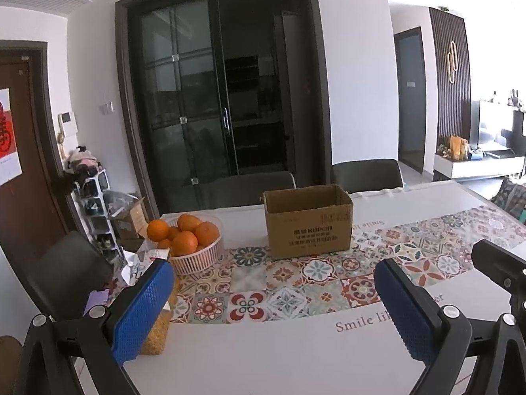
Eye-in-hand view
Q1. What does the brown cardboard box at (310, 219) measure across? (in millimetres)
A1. 230 mm

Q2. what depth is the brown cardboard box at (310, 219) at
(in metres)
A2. 0.626 m

